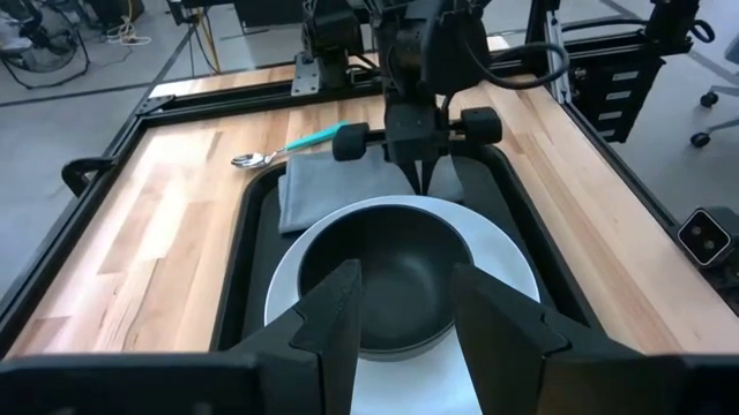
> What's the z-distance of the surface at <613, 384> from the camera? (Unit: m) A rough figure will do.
0.04m
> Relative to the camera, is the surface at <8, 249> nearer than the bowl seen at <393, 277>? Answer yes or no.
No
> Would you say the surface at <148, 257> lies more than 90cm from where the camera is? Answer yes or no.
No
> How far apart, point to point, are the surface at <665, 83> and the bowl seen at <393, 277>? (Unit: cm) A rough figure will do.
291cm
